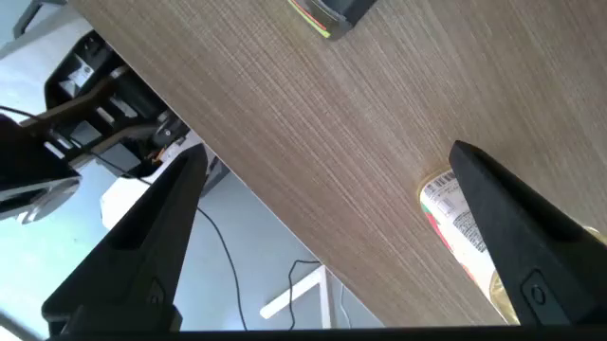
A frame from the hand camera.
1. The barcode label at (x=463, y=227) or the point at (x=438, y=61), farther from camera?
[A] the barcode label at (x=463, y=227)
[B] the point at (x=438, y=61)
B
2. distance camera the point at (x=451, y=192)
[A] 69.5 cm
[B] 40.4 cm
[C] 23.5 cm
C
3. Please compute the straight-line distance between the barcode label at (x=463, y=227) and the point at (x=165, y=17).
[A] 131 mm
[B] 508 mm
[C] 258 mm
C
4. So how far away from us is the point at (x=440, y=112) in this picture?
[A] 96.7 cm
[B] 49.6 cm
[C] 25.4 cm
C
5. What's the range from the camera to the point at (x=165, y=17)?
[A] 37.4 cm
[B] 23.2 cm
B
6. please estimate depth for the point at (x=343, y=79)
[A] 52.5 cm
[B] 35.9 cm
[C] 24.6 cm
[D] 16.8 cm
C
